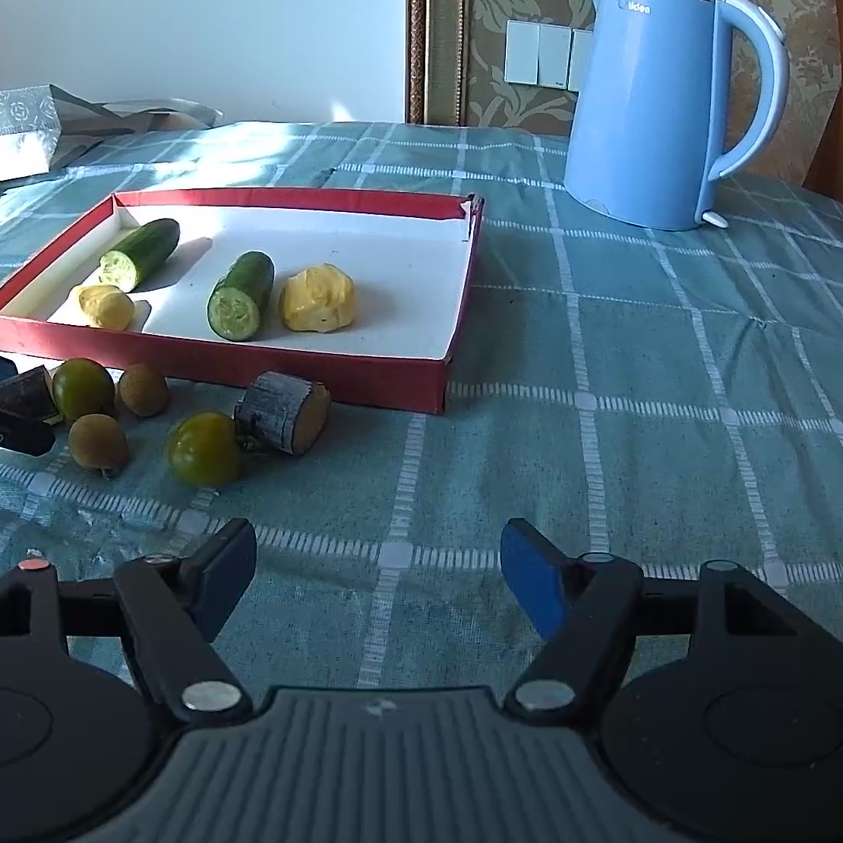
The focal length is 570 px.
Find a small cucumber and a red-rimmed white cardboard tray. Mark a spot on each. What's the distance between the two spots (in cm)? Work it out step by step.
Small cucumber: at (238, 300), depth: about 31.5 cm
Red-rimmed white cardboard tray: at (407, 249), depth: about 40.1 cm
Offset across the image: about 11.2 cm
Depth offset = 40.1 - 31.5 = 8.6 cm
Straight-line distance = sqrt(offset across the image^2 + depth offset^2) = sqrt(11.2^2 + 8.6^2) = 14.1 cm
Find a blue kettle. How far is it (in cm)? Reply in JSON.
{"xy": [648, 159], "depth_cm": 42.8}
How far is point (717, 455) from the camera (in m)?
0.261
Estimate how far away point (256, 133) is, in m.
0.651
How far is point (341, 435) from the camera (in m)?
0.276
